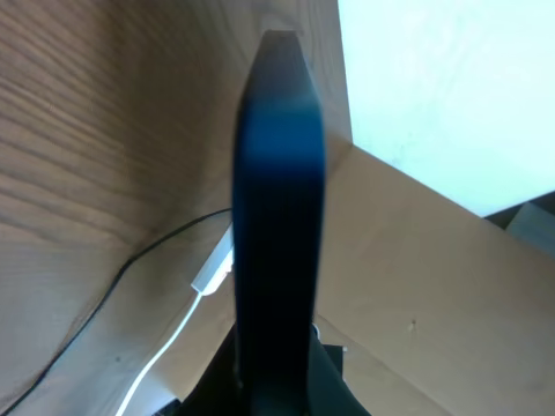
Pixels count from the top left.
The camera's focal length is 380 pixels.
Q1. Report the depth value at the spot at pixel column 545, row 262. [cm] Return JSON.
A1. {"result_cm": 82.0}

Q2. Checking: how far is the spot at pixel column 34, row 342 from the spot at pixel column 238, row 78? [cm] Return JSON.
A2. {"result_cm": 30.1}

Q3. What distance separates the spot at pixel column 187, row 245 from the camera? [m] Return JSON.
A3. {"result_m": 0.480}

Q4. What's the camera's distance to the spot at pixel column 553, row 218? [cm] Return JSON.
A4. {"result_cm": 86.1}

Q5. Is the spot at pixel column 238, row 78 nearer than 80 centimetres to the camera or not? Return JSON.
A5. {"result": true}

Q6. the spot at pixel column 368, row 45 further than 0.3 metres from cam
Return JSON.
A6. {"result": true}

